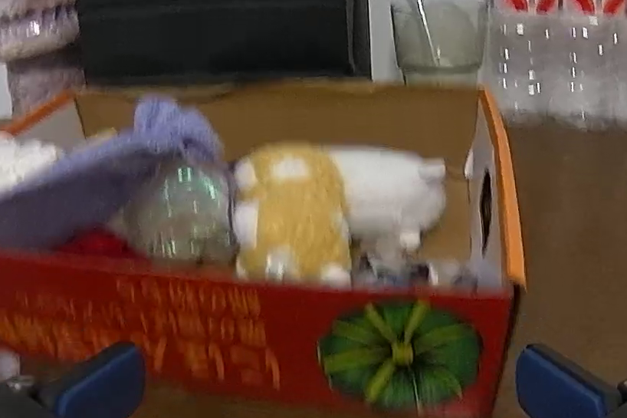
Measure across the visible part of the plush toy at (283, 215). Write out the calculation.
Real span: about 5.5 cm
Edge pixels: (233, 215), (344, 215)
Apparent span = 344 - 233 = 111 px
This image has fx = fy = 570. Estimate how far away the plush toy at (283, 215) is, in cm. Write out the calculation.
Depth = focal length * real span / apparent span = 570 * 5.5 / 111 = 28.2 cm
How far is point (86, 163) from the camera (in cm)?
24.2
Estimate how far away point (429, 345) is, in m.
0.19
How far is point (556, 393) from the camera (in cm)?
11.0
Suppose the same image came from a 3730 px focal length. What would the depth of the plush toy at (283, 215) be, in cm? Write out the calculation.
Depth = focal length * real span / apparent span = 3730 * 5.5 / 111 = 184.8 cm
